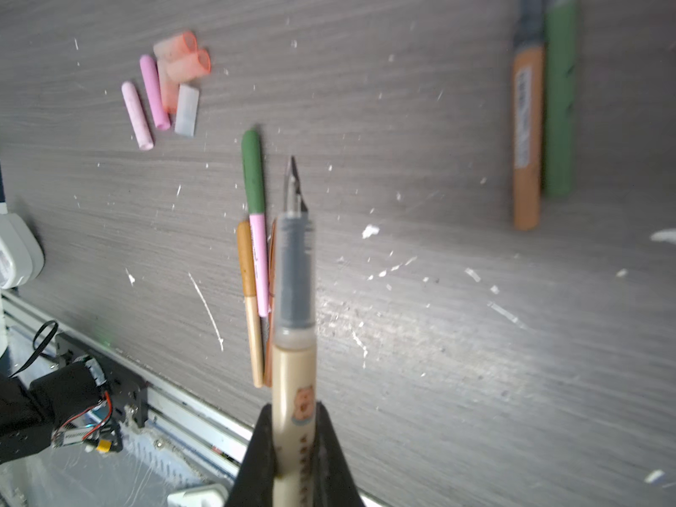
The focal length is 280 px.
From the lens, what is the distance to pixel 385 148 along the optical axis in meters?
0.188

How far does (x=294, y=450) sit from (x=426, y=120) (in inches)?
6.79

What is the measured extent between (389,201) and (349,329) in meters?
0.091

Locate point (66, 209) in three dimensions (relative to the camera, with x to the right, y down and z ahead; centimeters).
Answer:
(-35.6, -5.5, 32.1)

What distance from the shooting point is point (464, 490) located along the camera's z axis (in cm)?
20.4

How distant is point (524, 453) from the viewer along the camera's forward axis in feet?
0.619

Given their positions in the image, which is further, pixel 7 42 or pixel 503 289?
pixel 7 42

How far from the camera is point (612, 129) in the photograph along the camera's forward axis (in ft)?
0.508

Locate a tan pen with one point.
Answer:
(294, 307)

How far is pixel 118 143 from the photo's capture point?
26.9cm

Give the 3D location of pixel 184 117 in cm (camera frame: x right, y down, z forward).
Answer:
(-12.8, -10.7, 22.0)

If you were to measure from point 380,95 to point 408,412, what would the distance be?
0.658 ft

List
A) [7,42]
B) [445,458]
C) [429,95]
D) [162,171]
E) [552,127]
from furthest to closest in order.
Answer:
1. [7,42]
2. [162,171]
3. [445,458]
4. [429,95]
5. [552,127]

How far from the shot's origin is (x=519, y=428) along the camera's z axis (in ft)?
0.614

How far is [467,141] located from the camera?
6.83 inches

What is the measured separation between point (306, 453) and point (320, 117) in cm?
18.5

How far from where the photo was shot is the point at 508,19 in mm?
160
